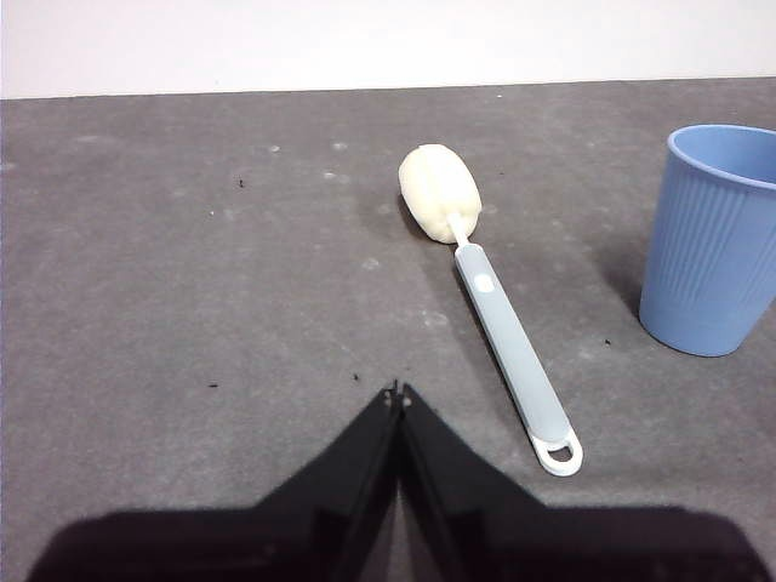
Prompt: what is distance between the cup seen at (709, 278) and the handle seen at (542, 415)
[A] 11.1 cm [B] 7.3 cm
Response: A

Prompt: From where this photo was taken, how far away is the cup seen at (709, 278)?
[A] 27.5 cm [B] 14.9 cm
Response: A

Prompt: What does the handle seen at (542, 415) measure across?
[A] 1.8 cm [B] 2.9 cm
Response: A

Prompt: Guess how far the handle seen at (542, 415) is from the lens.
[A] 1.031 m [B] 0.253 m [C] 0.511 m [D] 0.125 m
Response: B

